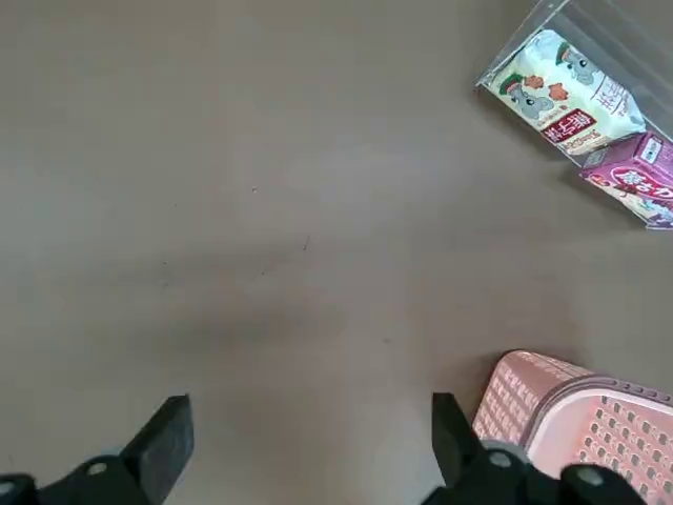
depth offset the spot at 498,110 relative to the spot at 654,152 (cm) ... 11
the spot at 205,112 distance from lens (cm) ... 53
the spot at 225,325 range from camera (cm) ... 57
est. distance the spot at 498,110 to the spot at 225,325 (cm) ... 47
